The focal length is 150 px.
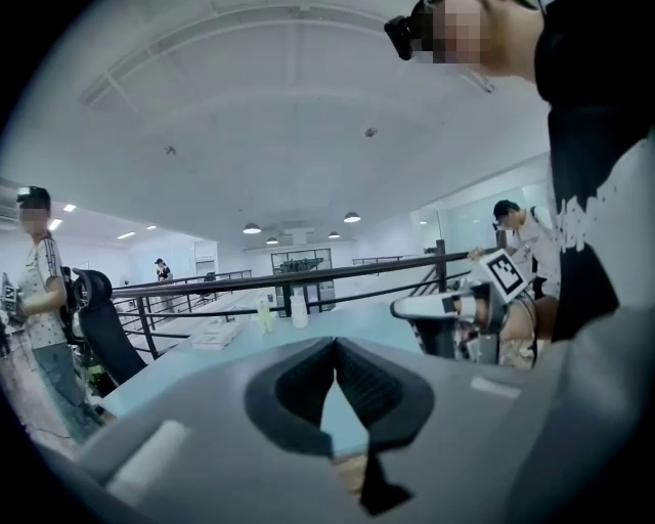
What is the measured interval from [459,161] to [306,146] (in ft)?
10.40

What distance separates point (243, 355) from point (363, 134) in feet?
11.95

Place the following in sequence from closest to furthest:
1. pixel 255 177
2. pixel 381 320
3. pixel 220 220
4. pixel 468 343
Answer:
pixel 468 343
pixel 381 320
pixel 255 177
pixel 220 220

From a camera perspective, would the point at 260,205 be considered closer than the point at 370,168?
No

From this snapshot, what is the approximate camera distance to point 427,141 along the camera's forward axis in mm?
2524

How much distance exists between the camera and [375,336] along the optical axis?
64.2cm

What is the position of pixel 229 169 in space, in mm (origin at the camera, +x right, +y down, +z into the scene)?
(-2410, -2188, 2922)

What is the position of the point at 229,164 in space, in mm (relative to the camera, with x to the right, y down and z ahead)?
(-2303, -2206, 2756)

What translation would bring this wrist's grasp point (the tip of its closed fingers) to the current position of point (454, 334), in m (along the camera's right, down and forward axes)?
(0.160, 0.045, 0.058)

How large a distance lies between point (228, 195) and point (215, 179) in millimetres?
860

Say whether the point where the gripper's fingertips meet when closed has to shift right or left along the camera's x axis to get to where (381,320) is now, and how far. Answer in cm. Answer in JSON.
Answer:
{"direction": "right", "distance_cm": 25.4}

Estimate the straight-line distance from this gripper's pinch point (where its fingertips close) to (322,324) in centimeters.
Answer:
74.3

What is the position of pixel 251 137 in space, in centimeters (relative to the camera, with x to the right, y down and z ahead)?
(-153.1, -235.8, 225.3)

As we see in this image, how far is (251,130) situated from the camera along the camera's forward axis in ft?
6.84

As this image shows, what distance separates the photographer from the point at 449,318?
0.526 ft

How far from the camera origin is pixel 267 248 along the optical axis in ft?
24.13

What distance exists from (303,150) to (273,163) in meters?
0.78

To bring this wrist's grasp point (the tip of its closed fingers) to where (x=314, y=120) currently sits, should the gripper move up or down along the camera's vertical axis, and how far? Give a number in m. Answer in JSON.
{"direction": "up", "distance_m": 2.539}

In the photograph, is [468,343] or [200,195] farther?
[200,195]

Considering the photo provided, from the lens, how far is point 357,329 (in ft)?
2.35

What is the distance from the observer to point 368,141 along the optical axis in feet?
8.88

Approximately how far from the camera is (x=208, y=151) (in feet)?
7.24

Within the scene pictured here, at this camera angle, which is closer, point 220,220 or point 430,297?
point 430,297

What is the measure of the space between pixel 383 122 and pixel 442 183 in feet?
6.14

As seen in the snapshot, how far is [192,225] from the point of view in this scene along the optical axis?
10.394 ft

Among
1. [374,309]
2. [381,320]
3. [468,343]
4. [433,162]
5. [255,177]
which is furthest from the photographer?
[255,177]

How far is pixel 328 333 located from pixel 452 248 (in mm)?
5266
